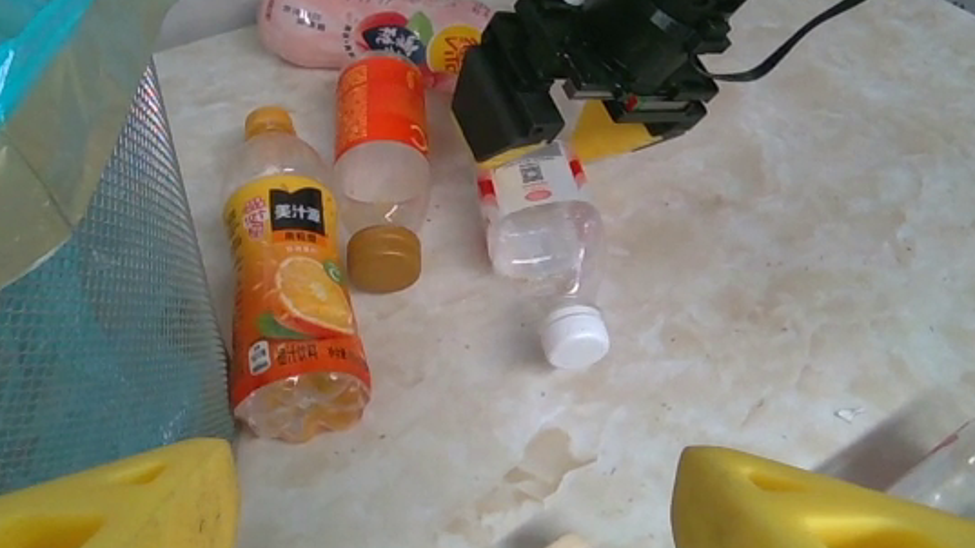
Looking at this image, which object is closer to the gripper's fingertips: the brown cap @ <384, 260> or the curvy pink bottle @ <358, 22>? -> the brown cap
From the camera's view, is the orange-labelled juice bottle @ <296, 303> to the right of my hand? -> nope
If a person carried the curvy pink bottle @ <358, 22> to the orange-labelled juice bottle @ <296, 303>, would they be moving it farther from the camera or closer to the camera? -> closer
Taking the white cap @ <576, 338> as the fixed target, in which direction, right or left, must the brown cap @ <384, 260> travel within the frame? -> right
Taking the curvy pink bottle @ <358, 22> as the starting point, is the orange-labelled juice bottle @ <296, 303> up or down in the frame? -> down
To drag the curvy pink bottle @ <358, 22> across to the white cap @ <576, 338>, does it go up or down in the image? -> down
